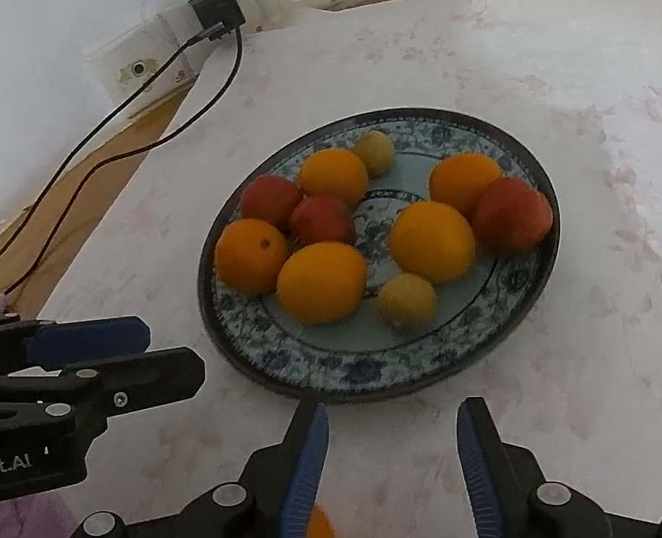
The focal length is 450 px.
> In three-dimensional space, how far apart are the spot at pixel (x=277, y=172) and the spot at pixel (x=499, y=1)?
26.4 cm.
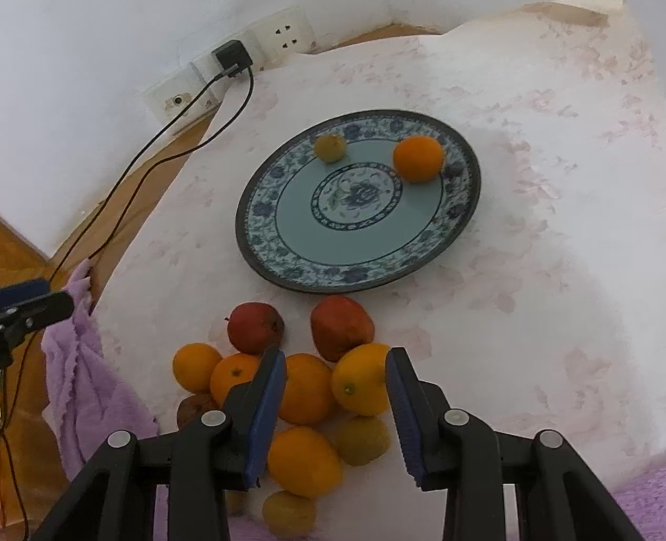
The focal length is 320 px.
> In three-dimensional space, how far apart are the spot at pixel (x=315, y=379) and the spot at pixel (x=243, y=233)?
12.6 cm.
